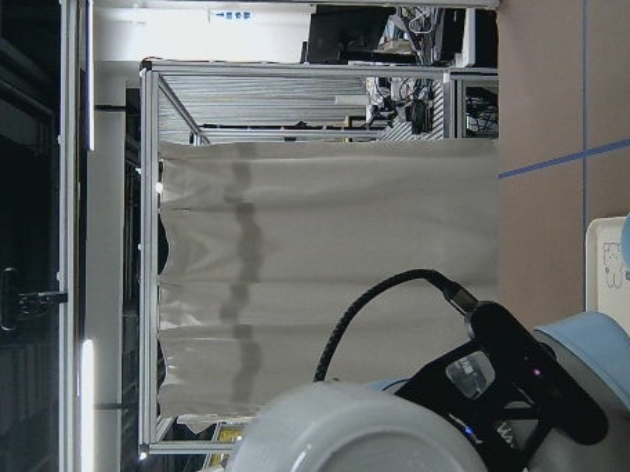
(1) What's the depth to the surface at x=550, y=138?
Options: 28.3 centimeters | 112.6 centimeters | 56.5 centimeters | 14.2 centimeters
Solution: 112.6 centimeters
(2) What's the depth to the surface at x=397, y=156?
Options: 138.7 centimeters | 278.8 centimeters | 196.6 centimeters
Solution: 196.6 centimeters
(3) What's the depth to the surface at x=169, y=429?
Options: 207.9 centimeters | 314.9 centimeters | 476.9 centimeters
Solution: 207.9 centimeters
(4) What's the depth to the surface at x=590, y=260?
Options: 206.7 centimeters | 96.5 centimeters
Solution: 96.5 centimeters
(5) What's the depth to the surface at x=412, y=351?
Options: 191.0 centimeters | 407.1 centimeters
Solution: 191.0 centimeters
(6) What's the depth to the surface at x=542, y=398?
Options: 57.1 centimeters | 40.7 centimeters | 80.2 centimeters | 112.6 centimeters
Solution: 40.7 centimeters
